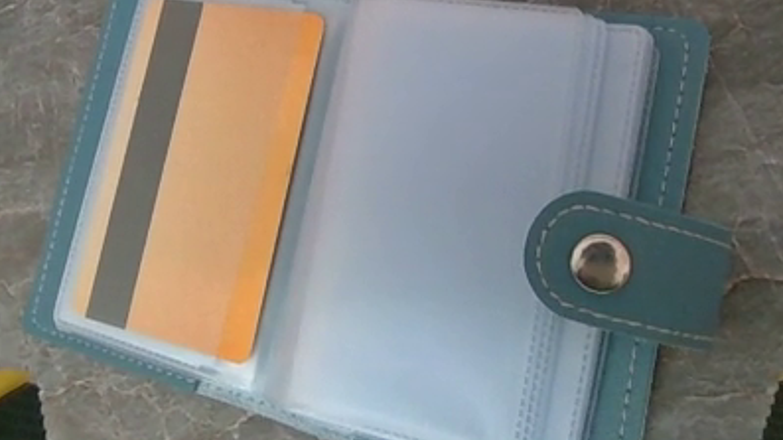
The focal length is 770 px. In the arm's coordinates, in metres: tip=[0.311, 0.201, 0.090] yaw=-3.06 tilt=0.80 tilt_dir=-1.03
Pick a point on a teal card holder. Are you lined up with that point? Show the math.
Teal card holder: pixel (622, 269)
Spot straight below the gripper: (538, 369)
Error right in the image ≈ 0.021 m
Error up in the image ≈ 0.018 m
Image right, in the arm's axes = (cos(yaw), sin(yaw)) = (cos(-3.06), sin(-3.06)) = (-0.997, -0.082)
Image up, in the arm's axes = (-sin(yaw), cos(yaw)) = (0.082, -0.997)
Move = error right · image right + error up · image up = 0.021 · (-0.997, -0.082) + 0.018 · (0.082, -0.997) = (-0.019, -0.020) m
Target = tip + move = (0.311, 0.201) + (-0.019, -0.020) = (0.292, 0.181) m
Distance to move = √((-0.019)² + (-0.020)²) = 0.028 m
Lined up (within 0.02 m)? 0.028 ≥ 0.02, so no
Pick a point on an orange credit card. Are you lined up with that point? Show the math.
Orange credit card: pixel (202, 137)
Spot straight below the gripper: (538, 369)
Error right in the image ≈ -0.083 m
Error up in the image ≈ 0.054 m
Image right, in the arm's axes = (cos(yaw), sin(yaw)) = (cos(-3.06), sin(-3.06)) = (-0.997, -0.082)
Image up, in the arm's axes = (-sin(yaw), cos(yaw)) = (0.082, -0.997)
Move = error right · image right + error up · image up = -0.083 · (-0.997, -0.082) + 0.054 · (0.082, -0.997) = (0.087, -0.047) m
Target = tip + move = (0.311, 0.201) + (0.087, -0.047) = (0.398, 0.154) m
Distance to move = √(0.087² + (-0.047)²) = 0.099 m
Lined up (within 0.02 m)? 0.099 ≥ 0.02, so no
